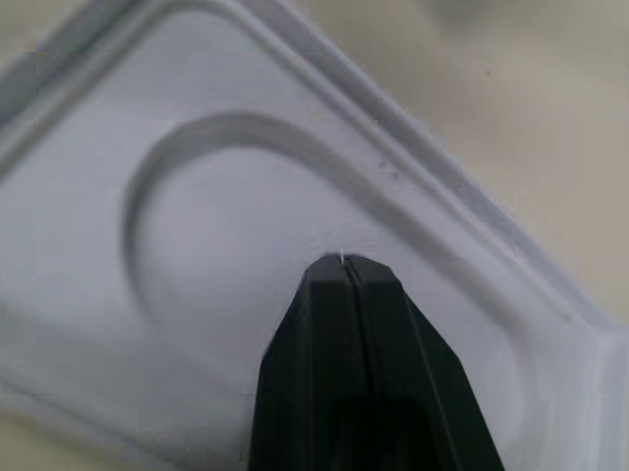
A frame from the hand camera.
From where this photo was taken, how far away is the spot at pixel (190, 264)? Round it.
0.09 m
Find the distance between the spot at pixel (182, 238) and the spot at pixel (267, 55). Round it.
0.06 m
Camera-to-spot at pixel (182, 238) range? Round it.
0.09 m
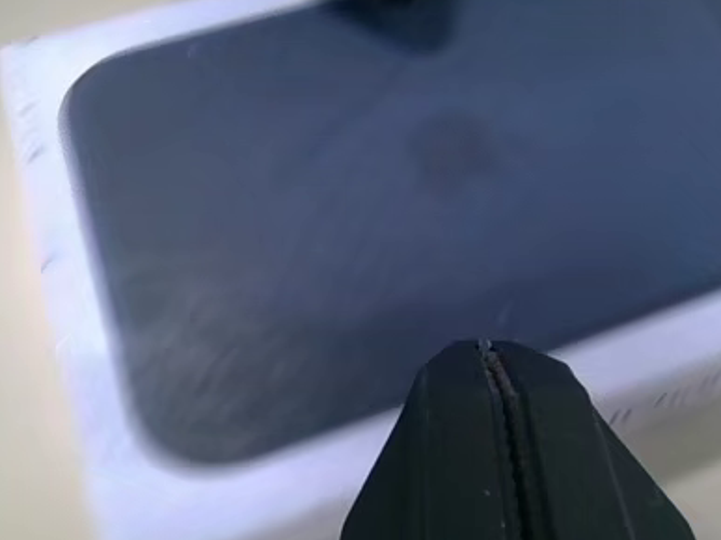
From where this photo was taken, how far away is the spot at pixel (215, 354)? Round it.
0.10 m
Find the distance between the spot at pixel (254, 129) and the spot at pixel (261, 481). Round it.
0.06 m
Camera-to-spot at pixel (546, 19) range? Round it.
0.13 m
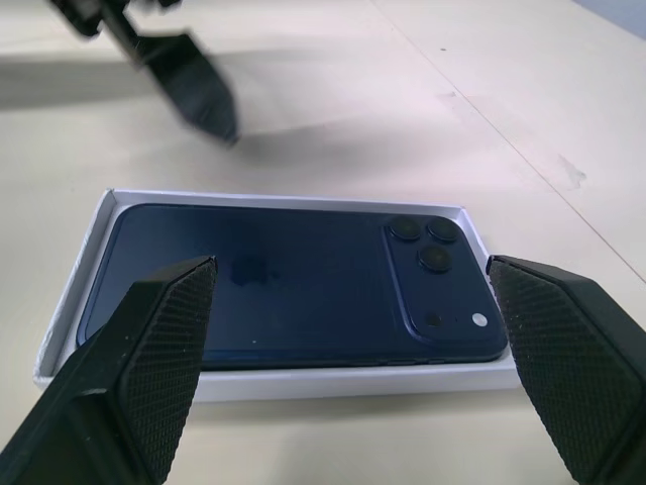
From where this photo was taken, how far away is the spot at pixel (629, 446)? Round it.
0.06 m
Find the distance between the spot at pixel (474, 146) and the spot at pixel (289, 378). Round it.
0.24 m
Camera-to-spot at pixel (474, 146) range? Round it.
0.31 m
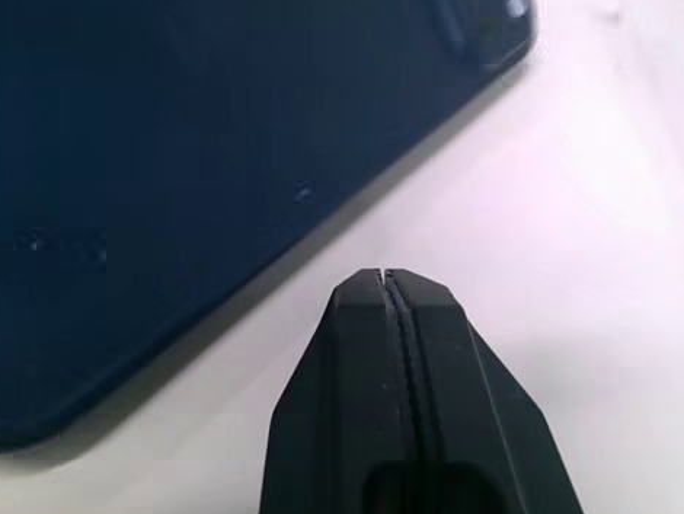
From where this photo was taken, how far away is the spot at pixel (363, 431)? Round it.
0.06 m
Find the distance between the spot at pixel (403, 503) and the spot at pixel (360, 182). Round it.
0.09 m
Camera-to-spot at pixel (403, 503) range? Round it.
0.06 m
